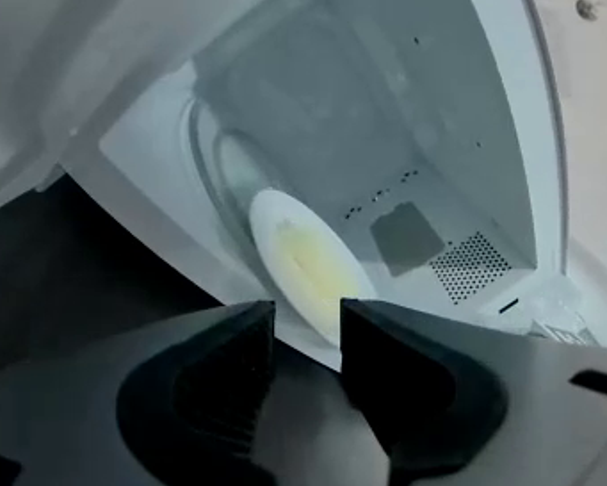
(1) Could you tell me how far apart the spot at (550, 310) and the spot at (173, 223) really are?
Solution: Roughly 12.9 inches.
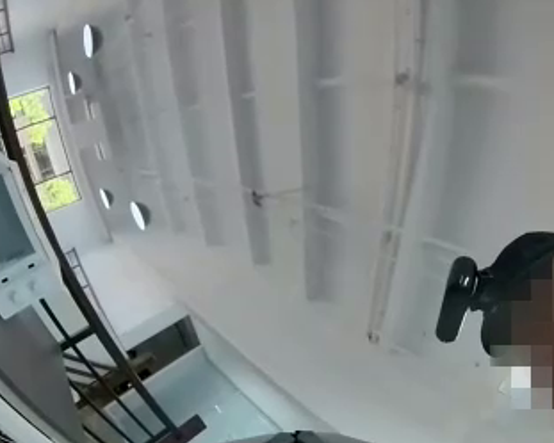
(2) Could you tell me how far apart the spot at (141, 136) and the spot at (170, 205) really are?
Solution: Roughly 69.2 inches.
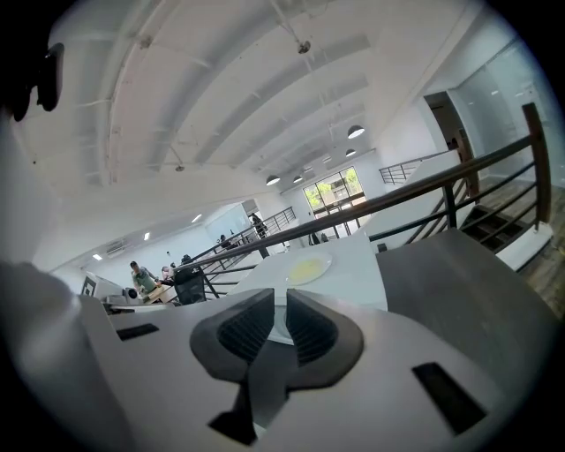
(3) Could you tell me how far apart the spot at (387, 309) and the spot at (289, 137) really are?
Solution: Roughly 206.2 inches.
